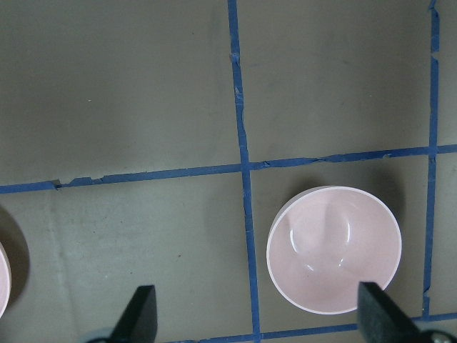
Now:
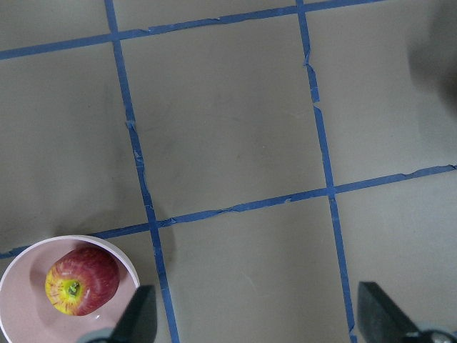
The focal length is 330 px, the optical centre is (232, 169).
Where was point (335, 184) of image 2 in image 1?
[438, 144]
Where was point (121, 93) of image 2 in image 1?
[228, 22]
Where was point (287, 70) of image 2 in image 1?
[410, 12]
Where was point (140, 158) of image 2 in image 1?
[240, 95]
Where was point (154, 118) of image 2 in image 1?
[260, 53]
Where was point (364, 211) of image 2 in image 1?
out of view
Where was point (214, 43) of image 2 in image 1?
out of view
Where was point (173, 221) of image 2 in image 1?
[266, 165]
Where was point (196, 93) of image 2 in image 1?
[307, 29]
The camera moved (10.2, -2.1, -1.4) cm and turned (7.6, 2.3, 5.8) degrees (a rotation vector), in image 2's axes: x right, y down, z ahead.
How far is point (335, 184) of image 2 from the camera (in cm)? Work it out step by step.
Same point in image 1: (438, 144)
Lens distortion: small
Without the rotation = (438, 144) rotated by (-7.6, -2.3, -5.8) degrees = (418, 168)
Shift in x = 418 - 335 = 83 px
Pixels from centre = 418 - 232 = 186 px
Depth = (focal length · move right - pixels from centre · move ahead) / shift = (330 · 10.2 - 186 · (-1.4)) / 83 = (3366 - (-260.4)) / 83 = 3626.4 / 83 = 43.7 cm
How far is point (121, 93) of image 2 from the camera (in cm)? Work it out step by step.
Same point in image 1: (228, 22)
Lens distortion: small
Without the rotation = (228, 22) rotated by (-7.6, -2.3, -5.8) degrees = (203, 73)
Shift in x = 203 - 121 = 82 px
Pixels from centre = 203 - 232 = -29 px
Depth = (focal length · move right - pixels from centre · move ahead) / shift = (330 · 10.2 - (-29) · (-1.4)) / 82 = (3366 - 40.6) / 82 = 3325.4 / 82 = 40.6 cm
